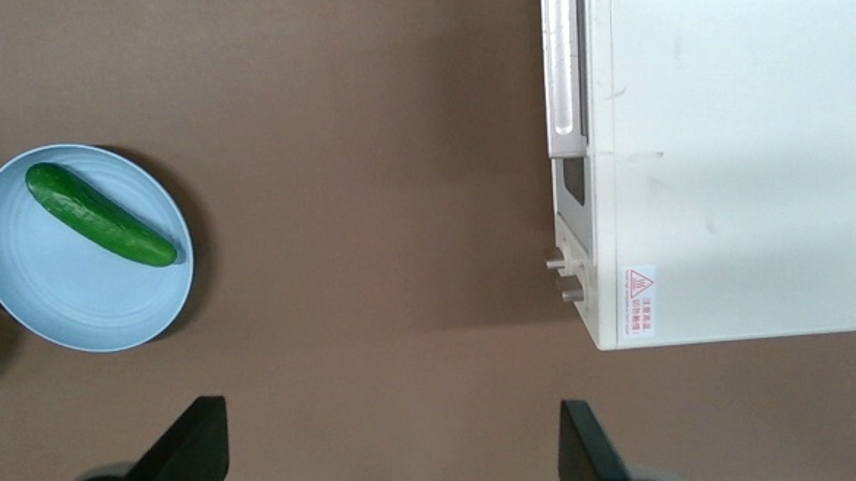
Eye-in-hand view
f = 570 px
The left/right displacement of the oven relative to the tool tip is 20.2 centimeters to the right.
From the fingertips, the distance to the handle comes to 28.1 centimeters.
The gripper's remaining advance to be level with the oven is 21.9 centimeters.
